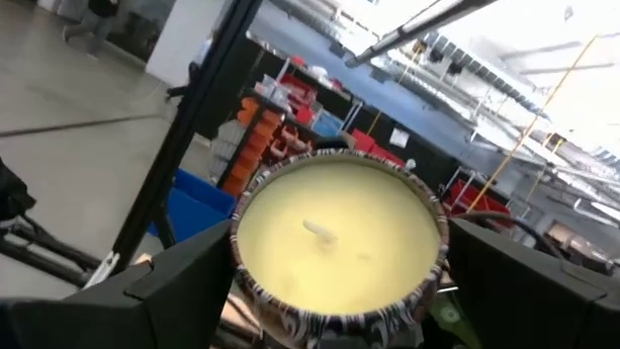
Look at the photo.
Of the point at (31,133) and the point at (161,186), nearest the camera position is the point at (161,186).
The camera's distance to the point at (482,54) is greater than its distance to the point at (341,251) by 3.71 m.
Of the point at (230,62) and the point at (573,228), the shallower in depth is the point at (230,62).
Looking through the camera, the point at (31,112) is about 2.83 m away.
